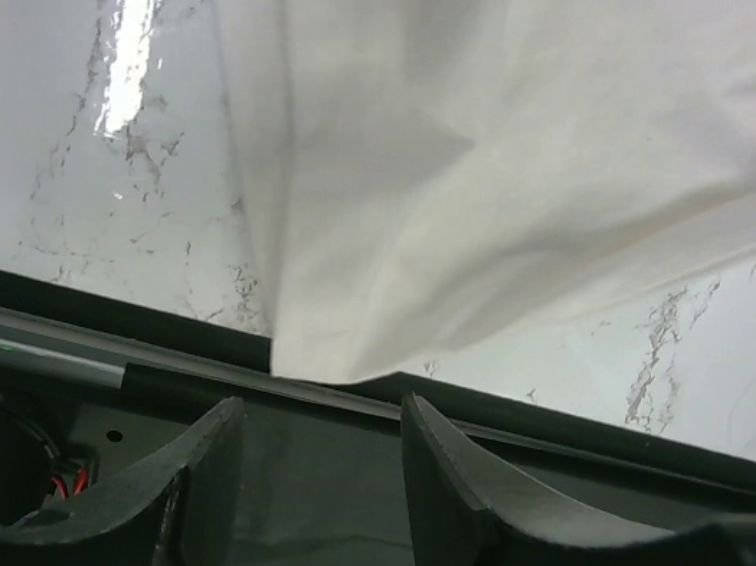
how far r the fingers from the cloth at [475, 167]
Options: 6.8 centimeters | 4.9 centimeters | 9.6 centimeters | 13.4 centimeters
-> 9.6 centimeters
